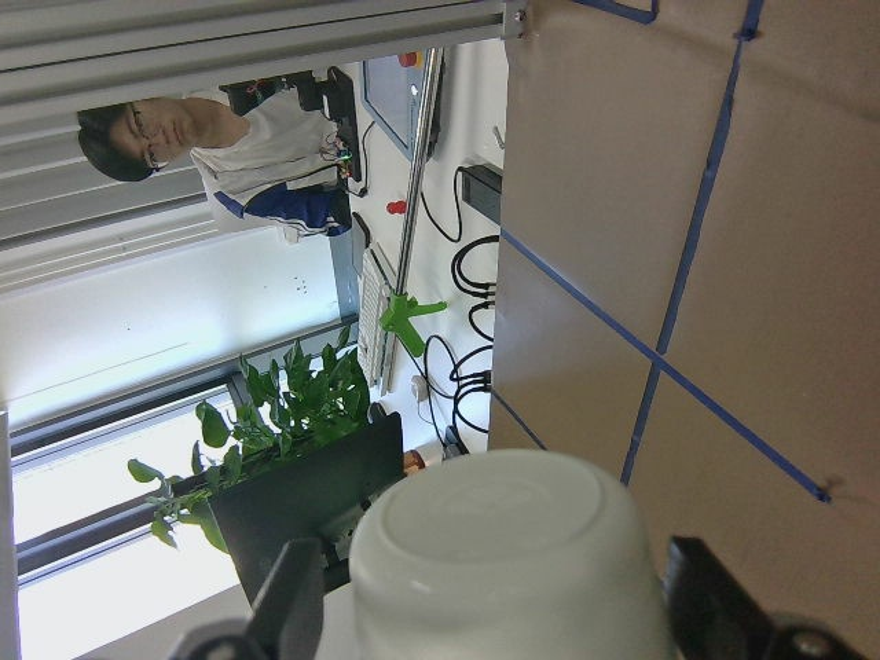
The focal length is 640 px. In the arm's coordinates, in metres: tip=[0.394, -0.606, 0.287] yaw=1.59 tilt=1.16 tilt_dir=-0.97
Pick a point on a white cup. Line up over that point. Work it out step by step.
White cup: at (509, 553)
Where the gripper would land: right of the image
Gap right in the image ≈ 0.017 m, after correcting for the viewing angle (in raw pixels, the point is left of the landing spot)
Gap up in the image ≈ 0.028 m
Image right, in the arm's axes = (cos(yaw), sin(yaw)) = (cos(1.59), sin(1.59)) = (-0.019, 1.000)
Image up, in the arm's axes = (-sin(yaw), cos(yaw)) = (-1.000, -0.019)
Move = gap right × image right + gap up × image up = 0.017 × (-0.019, 1.000) + 0.028 × (-1.000, -0.019) = (-0.028, 0.016) m
New position = tip + move = (0.394, -0.606) + (-0.028, 0.016) = (0.366, -0.590) m
Distance to move = √((-0.028)² + 0.016²) = 0.032 m
Lined up already (within 0.02 m)? 0.032 ≥ 0.02, so no
